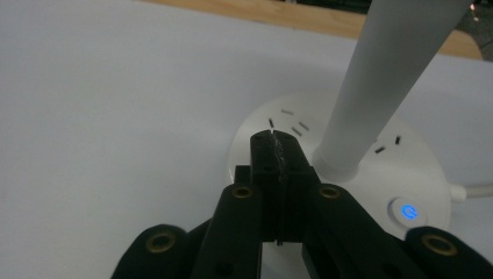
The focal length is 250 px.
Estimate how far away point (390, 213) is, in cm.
12.2
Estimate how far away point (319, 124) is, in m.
0.15
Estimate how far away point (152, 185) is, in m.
0.16
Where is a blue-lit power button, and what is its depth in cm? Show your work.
Pixel: (406, 212)
Edges: (388, 212), (424, 212)
Size in pixels = 424 - 388 = 36 px
Actual size ≈ 1.8 cm
Distance = focal length · actual size / size in pixels = 250 · 1.8 / 36 = 12.5 cm
